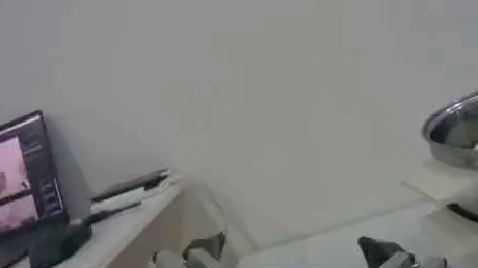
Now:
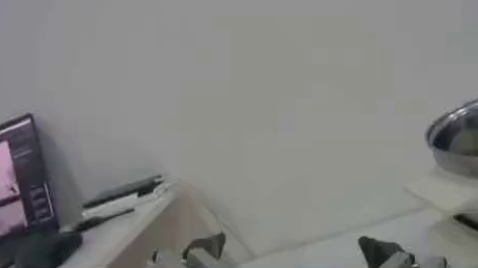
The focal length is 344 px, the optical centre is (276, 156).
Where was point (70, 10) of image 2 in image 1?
[76, 9]
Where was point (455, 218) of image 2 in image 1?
[450, 208]
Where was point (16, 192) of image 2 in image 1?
[26, 187]
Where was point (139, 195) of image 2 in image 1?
[146, 189]
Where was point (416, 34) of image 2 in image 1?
[416, 29]
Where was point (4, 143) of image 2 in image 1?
[14, 140]
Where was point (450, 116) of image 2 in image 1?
[446, 111]
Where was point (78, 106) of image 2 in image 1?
[85, 102]
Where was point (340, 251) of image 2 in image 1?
[342, 246]
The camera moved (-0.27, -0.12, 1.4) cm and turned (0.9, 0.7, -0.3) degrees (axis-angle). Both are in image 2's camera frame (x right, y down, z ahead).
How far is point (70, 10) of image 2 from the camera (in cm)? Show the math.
In image 1: (76, 9)
Lens distortion: small
With the camera's turn undone = (76, 9) rotated by (-0.9, -0.7, 0.3) degrees = (72, 13)
Shift in y = 13 − 10 = 3 px, too small to triangulate
Depth by eye ≈ 68.4 cm
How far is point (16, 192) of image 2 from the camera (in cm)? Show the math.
In image 1: (26, 187)
Lens distortion: small
With the camera's turn undone = (26, 187) rotated by (-0.9, -0.7, 0.3) degrees = (19, 191)
Shift in x = 19 − 16 = 3 px, too small to triangulate
Depth by eye ≈ 71.9 cm
